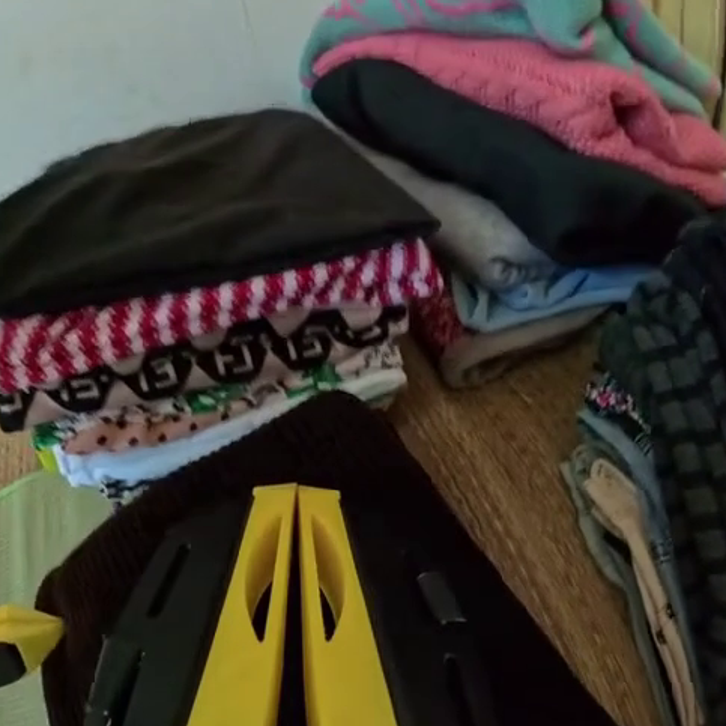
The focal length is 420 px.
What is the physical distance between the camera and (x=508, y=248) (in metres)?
0.42

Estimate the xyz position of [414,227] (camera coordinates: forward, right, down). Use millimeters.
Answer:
(311, 38, -99)

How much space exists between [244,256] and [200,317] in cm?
5.0

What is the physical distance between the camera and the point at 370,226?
11.93 inches

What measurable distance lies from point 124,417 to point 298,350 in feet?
0.52

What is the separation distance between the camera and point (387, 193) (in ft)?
1.09

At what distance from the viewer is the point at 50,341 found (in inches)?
9.53

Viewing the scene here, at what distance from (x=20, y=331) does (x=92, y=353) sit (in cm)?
5.8

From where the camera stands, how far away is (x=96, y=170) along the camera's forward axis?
0.33 m

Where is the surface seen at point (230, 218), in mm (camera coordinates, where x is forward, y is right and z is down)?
(289, -88, -106)

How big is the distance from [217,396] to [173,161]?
221 mm

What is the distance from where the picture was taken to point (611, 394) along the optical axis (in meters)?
0.34

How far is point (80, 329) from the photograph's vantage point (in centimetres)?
25.0

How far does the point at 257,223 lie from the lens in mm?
292

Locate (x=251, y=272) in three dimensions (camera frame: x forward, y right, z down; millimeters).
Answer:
(282, -72, -63)

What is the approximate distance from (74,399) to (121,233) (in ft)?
0.44

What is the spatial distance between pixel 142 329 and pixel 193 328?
0.115 feet

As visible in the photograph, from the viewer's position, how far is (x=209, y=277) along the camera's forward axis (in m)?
0.27
